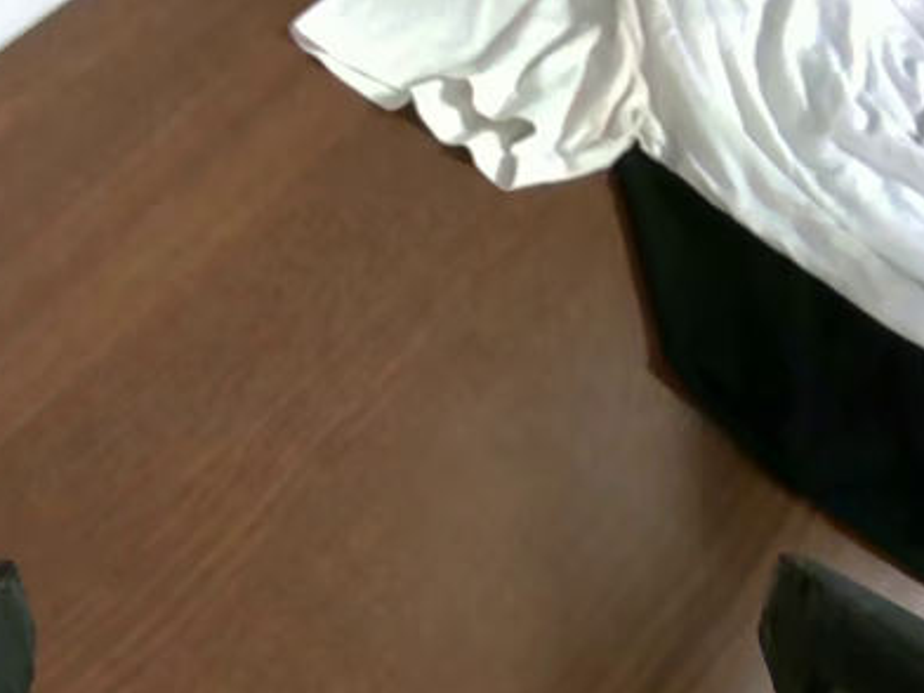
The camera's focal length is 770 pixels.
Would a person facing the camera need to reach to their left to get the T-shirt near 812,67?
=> Yes.
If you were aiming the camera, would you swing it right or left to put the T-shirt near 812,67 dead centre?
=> Right.
